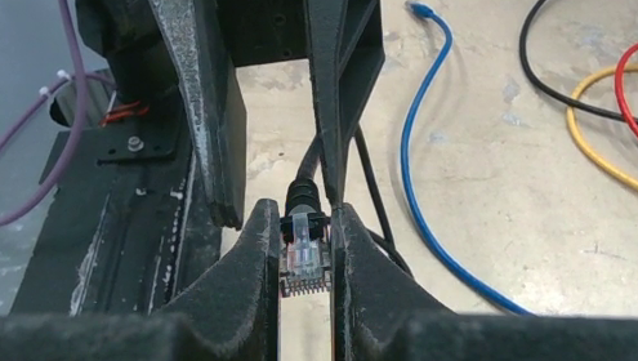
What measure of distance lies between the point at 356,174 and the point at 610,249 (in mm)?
193

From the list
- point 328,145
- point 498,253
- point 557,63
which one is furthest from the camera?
point 557,63

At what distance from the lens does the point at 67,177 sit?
1.566ft

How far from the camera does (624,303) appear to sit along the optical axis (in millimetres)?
365

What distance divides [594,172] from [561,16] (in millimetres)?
224

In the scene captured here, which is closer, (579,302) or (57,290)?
(579,302)

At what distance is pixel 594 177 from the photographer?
17.18 inches

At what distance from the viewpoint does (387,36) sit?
23.05 inches

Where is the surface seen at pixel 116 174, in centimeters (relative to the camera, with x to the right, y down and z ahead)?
(-17.3, -0.5, 47.6)

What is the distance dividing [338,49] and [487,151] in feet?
1.110

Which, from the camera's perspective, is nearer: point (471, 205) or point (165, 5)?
point (165, 5)

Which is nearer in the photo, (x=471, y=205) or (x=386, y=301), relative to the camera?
(x=386, y=301)

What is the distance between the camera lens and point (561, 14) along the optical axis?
585 mm

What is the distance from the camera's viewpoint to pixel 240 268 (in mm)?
100

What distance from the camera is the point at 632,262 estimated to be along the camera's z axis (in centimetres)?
38.4

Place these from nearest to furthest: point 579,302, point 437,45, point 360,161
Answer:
point 579,302 → point 360,161 → point 437,45

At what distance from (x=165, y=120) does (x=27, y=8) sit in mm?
328

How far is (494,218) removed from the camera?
0.419m

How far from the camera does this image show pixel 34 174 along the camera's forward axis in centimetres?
48.4

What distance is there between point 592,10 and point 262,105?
36.5cm

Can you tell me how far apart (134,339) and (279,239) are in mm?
89

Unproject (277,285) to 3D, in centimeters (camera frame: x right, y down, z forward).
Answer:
(-0.7, 1.8, 9.9)

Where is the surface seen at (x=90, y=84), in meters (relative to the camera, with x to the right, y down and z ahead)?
(-0.231, -0.097, 0.558)
